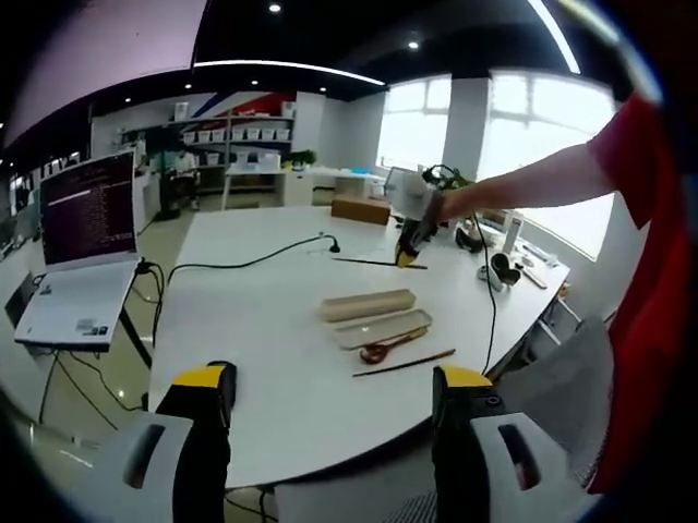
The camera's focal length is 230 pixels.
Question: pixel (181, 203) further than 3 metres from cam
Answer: Yes

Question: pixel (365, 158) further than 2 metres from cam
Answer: Yes

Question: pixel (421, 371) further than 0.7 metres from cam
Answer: No

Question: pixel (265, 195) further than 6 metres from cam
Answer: No

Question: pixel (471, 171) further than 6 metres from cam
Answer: No

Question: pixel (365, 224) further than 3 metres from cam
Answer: No

